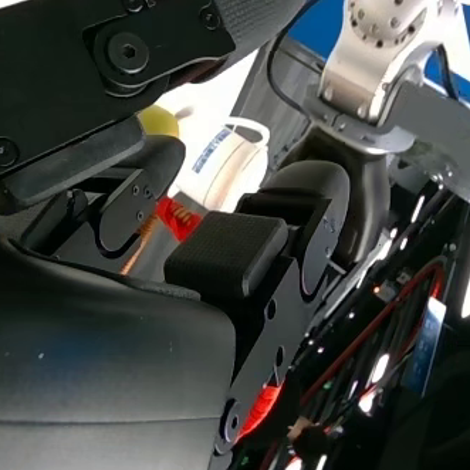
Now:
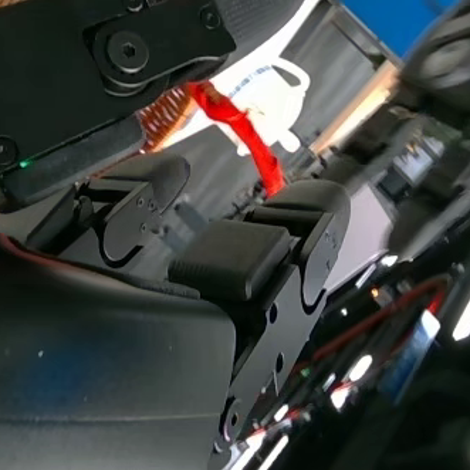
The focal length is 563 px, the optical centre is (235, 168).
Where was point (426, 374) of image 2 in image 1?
[444, 359]
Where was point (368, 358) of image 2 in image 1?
[385, 356]
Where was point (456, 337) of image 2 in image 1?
[464, 315]
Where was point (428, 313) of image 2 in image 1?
[432, 298]
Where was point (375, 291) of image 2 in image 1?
[377, 288]
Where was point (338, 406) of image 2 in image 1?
[368, 412]
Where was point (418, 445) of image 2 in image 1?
[454, 432]
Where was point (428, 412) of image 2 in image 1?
[455, 397]
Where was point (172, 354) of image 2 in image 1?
on the gripper
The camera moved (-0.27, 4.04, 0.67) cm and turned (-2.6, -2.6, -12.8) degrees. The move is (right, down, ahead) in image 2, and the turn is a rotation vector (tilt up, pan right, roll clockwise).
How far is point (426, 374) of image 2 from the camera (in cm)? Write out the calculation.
Match in image 1: (444, 359)
Lens distortion: small
With the camera's turn undone = (444, 359) rotated by (2.6, 2.6, 12.8) degrees = (425, 378)
Shift in y = 378 - 374 = 4 px, too small to triangulate
Depth by eye ~ 419.4 cm
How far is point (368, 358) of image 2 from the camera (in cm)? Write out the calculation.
Match in image 1: (385, 356)
Lens distortion: small
With the camera's turn undone = (385, 356) rotated by (2.6, 2.6, 12.8) degrees = (367, 361)
Shift in y = 361 - 358 = 3 px, too small to triangulate
Depth by eye ~ 481.1 cm
